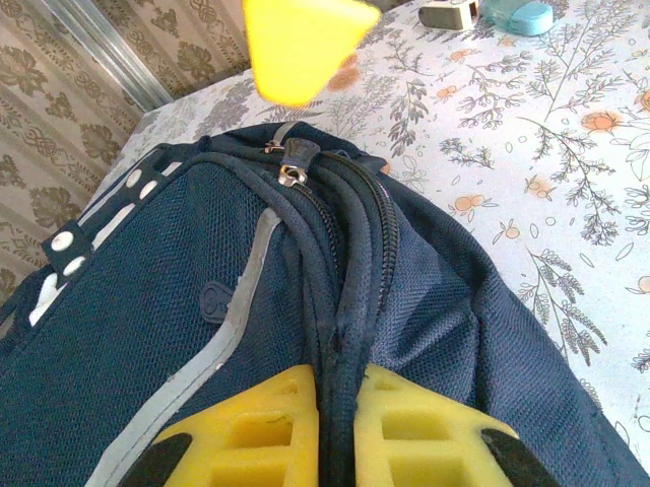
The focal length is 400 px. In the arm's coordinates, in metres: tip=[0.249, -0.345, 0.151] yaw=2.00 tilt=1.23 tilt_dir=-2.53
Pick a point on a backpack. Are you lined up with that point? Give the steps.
Backpack: pixel (183, 264)
Going straight down, the gripper lands at: (336, 388)
Gap right in the image ≈ -0.065 m
Gap up in the image ≈ 0.060 m
Image right, in the arm's axes = (cos(yaw), sin(yaw)) = (cos(2.00), sin(2.00)) = (-0.416, 0.909)
Image up, in the arm's axes = (-sin(yaw), cos(yaw)) = (-0.909, -0.416)
Move = gap right × image right + gap up × image up = -0.065 × (-0.416, 0.909) + 0.060 × (-0.909, -0.416) = (-0.028, -0.084) m
Target = tip + move = (0.249, -0.345) + (-0.028, -0.084) = (0.221, -0.429) m
Length of the move = √((-0.028)² + (-0.084)²) = 0.089 m
Lined up (within 0.02 m)? 0.089 ≥ 0.02, so no
